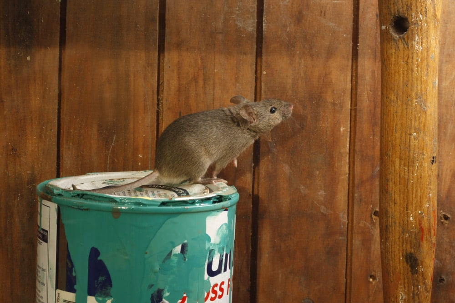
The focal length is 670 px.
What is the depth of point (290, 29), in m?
0.382
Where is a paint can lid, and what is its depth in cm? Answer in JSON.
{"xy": [143, 191], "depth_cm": 33.1}
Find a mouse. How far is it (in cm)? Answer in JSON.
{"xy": [207, 142], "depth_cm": 35.0}
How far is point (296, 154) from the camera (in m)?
0.387
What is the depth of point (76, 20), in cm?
37.5
